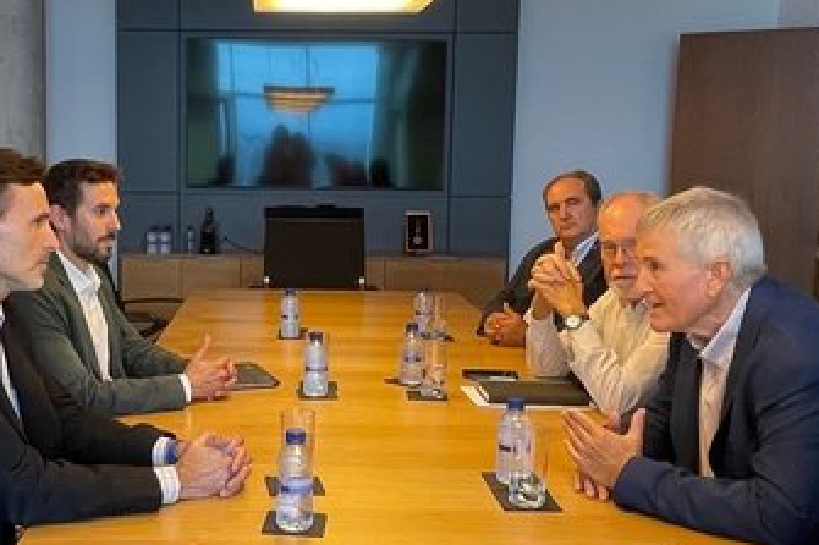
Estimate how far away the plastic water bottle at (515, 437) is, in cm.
218.0
